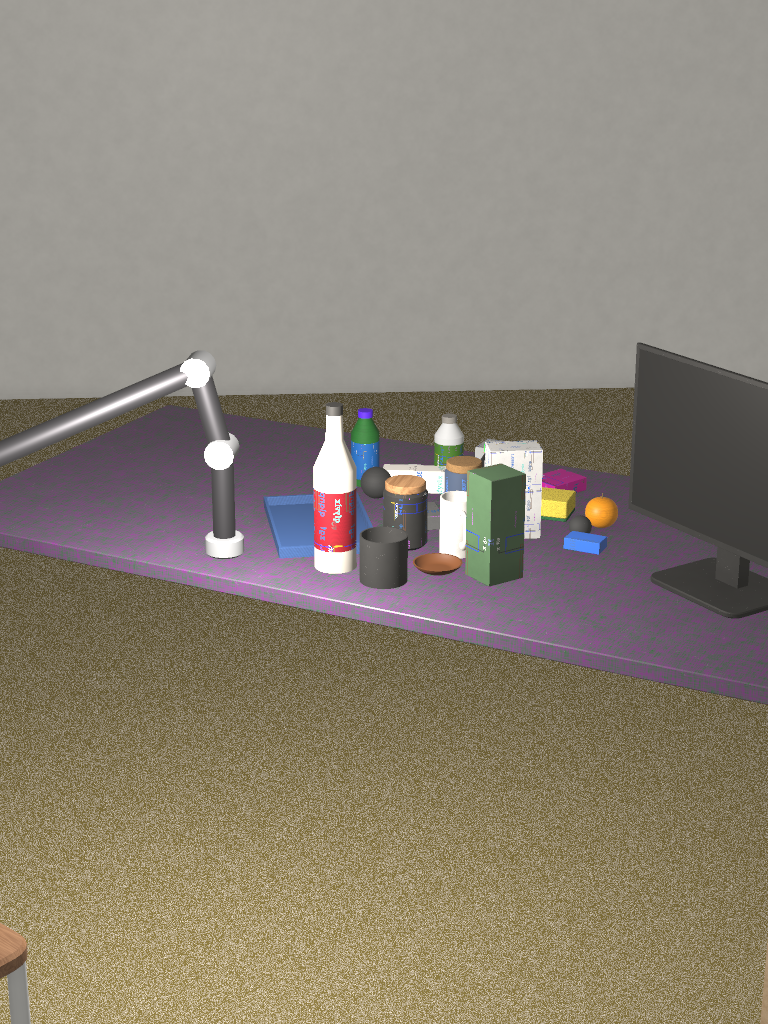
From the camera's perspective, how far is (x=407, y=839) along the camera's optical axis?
3671mm

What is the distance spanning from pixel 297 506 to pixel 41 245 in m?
3.387

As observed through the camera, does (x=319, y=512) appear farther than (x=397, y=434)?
No

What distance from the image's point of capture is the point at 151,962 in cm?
325.6

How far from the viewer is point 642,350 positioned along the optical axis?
10.286ft

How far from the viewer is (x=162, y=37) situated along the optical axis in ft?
20.694

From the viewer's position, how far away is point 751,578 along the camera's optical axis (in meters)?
3.103

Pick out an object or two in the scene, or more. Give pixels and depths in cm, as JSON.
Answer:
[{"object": "ball", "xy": [580, 524], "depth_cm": 329.2}, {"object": "bottle", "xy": [448, 440], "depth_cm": 358.2}]

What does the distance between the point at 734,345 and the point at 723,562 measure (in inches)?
154.45

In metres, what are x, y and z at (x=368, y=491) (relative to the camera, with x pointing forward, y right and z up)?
(3.497, -0.031, 0.040)

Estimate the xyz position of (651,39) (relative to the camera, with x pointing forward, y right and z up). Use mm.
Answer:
(6436, 971, 1714)

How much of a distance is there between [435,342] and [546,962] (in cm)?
380.2

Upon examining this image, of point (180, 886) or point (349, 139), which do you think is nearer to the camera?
point (180, 886)

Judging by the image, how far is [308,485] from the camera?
3598 millimetres

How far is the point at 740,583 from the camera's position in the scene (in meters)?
3.059

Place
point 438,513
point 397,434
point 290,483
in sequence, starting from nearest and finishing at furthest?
point 438,513, point 290,483, point 397,434

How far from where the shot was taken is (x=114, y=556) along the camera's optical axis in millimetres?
3229

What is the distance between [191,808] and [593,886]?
880 mm
